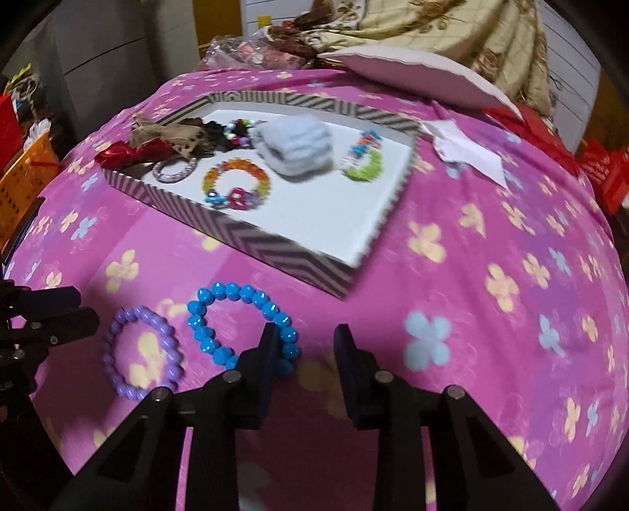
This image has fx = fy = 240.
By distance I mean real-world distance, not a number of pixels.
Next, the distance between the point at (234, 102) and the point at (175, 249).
Approximately 11 inches
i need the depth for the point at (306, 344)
Approximately 5 inches
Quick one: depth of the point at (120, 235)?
Approximately 7 inches
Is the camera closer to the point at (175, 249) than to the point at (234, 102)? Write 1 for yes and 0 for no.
1
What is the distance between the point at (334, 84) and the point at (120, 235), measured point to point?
Approximately 20 inches
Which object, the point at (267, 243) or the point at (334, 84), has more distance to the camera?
The point at (334, 84)
